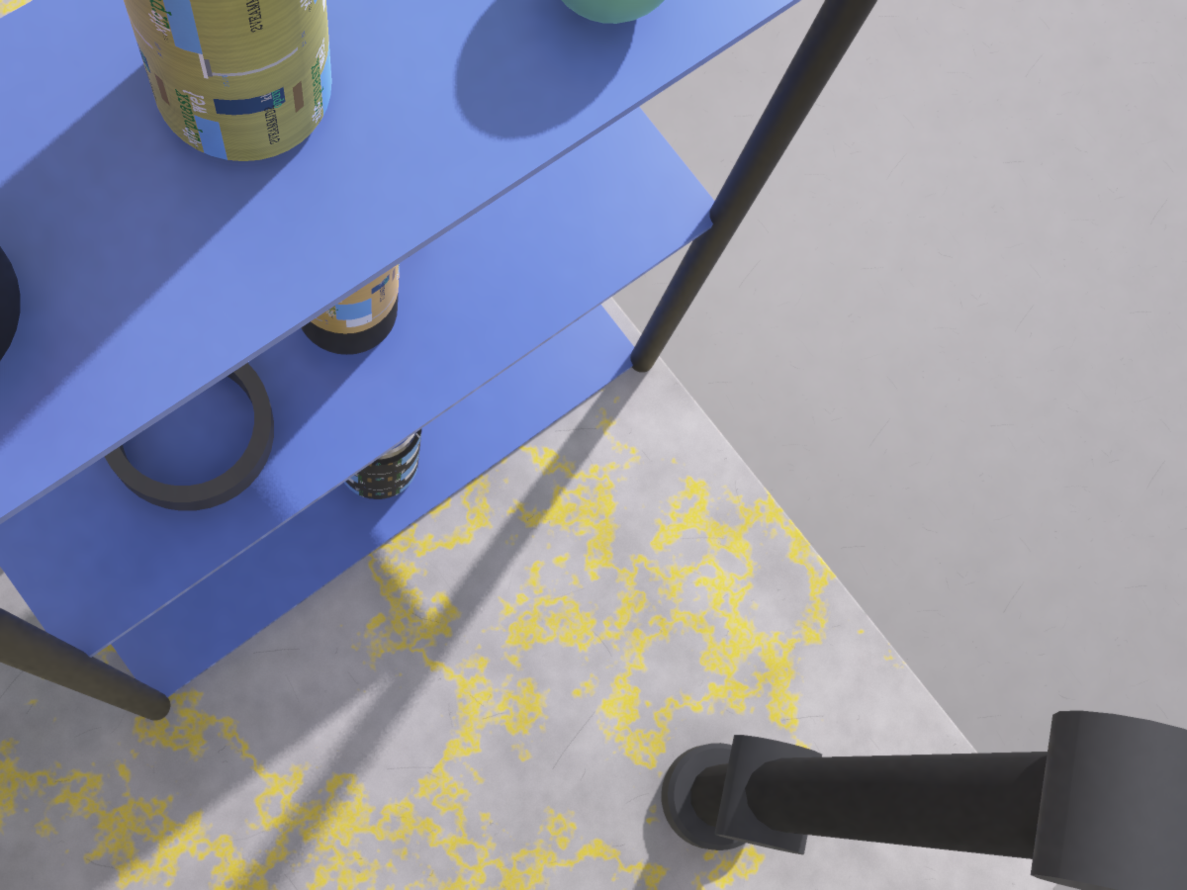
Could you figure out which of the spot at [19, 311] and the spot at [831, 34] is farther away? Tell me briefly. Probably the spot at [831, 34].
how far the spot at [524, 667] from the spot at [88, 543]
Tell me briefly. ~41.4 cm
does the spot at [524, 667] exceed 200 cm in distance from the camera No.
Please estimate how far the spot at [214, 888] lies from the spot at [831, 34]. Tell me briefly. About 75.2 cm, straight-line.
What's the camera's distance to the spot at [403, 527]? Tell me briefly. Approximately 114.1 cm.
